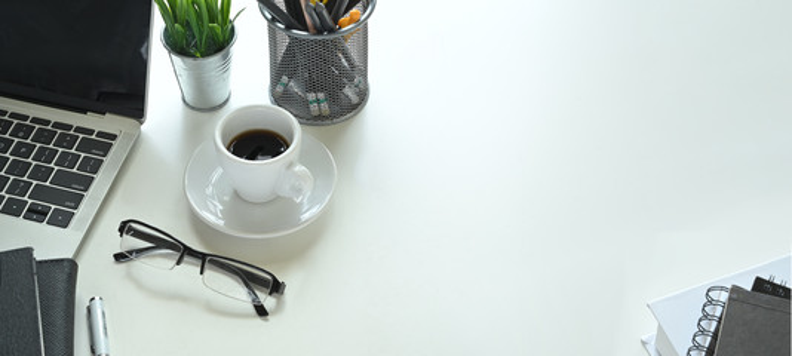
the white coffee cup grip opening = 69 mm.
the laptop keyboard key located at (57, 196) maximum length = 42 mm.
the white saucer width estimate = 119 mm.
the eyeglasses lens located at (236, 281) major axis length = 53 mm.
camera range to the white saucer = 1142 mm.
